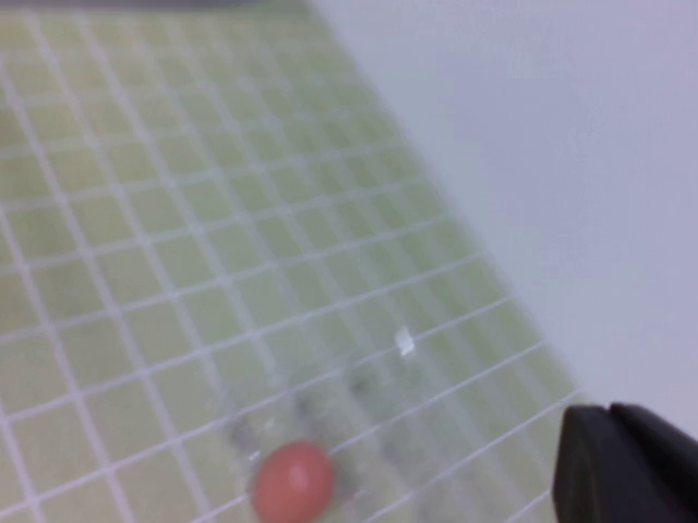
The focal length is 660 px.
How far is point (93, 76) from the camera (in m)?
0.55
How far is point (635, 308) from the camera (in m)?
0.49
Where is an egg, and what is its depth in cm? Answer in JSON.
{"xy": [292, 482], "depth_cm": 42.0}
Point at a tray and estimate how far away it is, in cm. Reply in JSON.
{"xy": [360, 381], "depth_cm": 49.4}
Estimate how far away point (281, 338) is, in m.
0.49
